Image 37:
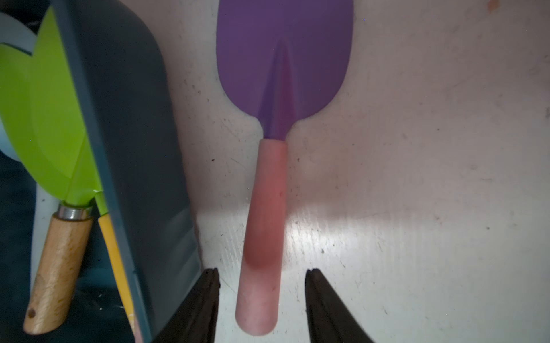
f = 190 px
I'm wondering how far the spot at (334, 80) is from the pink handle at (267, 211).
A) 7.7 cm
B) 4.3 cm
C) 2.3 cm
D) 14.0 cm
A
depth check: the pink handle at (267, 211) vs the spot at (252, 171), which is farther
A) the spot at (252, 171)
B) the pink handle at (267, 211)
A
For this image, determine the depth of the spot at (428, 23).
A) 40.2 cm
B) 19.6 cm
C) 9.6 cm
C
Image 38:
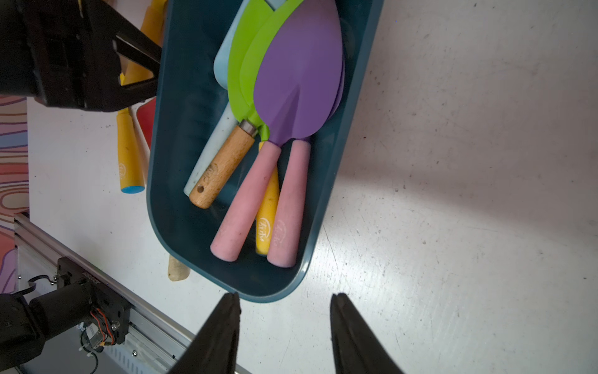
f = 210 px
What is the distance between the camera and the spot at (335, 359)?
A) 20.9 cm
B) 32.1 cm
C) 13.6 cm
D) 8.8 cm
D
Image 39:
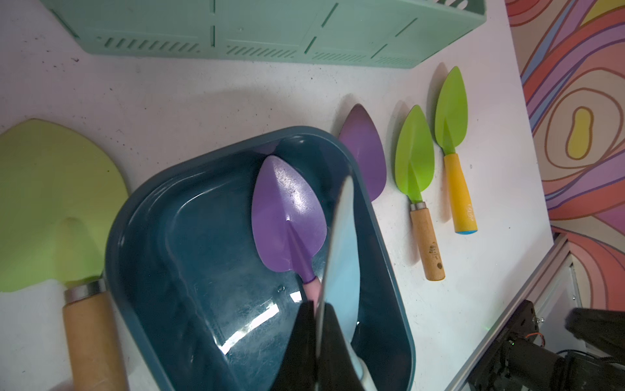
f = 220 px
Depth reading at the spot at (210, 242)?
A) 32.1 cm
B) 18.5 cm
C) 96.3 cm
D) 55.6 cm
B
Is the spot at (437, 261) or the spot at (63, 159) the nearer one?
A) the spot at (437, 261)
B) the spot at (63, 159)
B
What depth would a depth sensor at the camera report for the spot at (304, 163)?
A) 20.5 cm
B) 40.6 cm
A
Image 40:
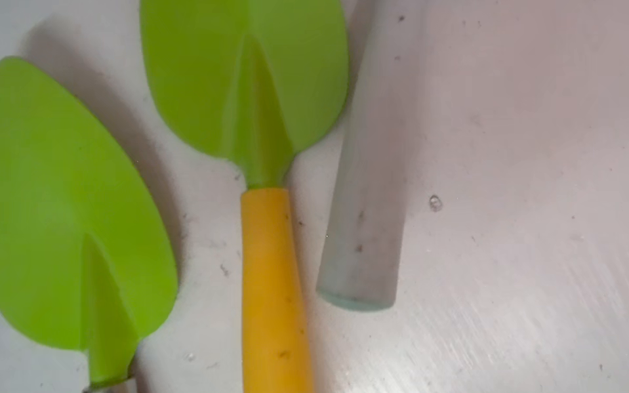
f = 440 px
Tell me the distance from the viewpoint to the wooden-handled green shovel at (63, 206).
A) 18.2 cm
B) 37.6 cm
A
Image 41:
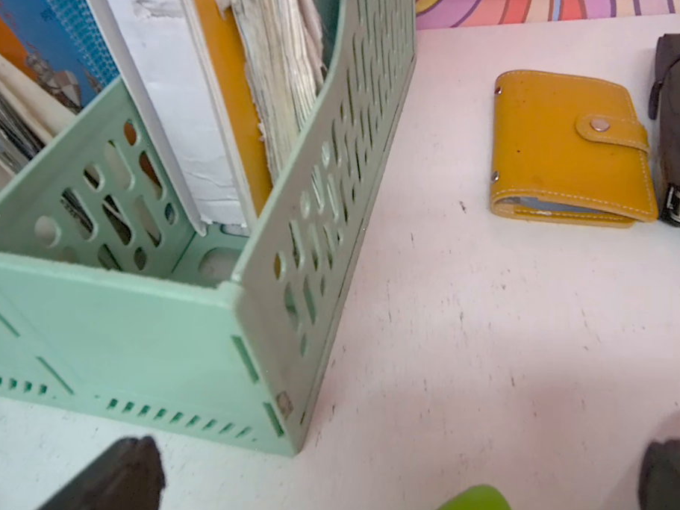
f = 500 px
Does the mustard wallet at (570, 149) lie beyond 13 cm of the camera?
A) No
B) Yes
B
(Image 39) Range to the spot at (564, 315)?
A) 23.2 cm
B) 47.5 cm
B
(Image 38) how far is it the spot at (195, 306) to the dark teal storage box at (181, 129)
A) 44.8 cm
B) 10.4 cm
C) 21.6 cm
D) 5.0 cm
C
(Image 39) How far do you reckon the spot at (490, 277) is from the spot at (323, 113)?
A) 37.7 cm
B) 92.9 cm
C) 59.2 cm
A
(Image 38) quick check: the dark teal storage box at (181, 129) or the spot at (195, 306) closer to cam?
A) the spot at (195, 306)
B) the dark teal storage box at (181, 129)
B
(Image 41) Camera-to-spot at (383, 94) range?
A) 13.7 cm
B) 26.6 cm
B
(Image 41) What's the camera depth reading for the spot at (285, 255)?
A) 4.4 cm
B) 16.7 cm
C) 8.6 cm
B
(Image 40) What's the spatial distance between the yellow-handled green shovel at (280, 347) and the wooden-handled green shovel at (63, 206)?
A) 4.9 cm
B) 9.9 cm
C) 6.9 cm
B
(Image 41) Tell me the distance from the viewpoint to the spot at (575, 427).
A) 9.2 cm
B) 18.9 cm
B
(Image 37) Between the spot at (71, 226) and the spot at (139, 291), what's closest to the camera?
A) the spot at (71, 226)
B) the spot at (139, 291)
B
